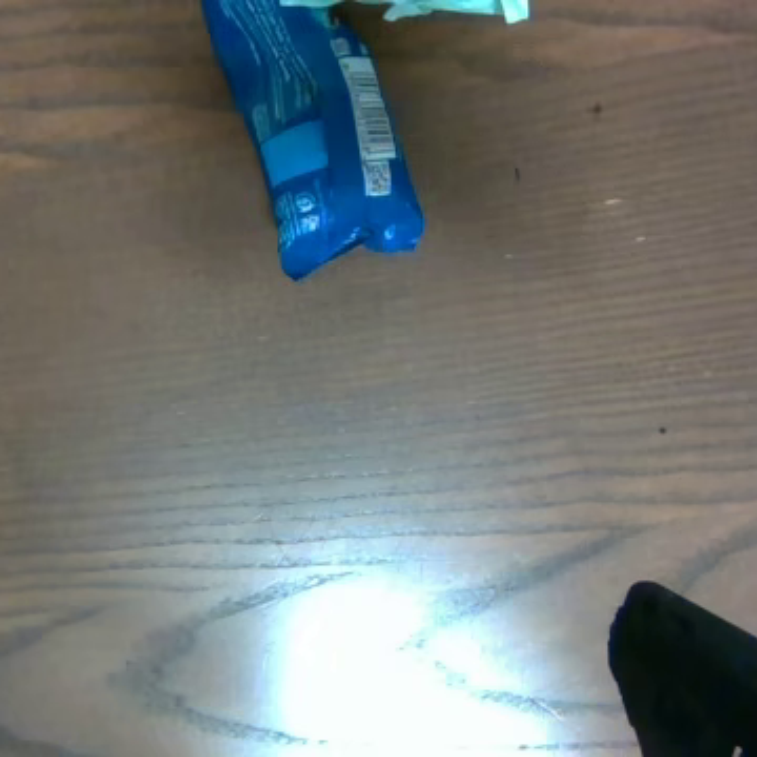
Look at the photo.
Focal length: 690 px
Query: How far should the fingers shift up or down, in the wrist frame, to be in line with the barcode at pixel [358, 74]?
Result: 0.063m up
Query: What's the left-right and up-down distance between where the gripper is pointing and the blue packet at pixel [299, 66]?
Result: 0.006m right / 0.066m up
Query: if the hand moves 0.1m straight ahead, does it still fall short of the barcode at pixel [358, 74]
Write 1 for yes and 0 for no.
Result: 1
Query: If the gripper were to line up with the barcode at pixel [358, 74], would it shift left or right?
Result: right
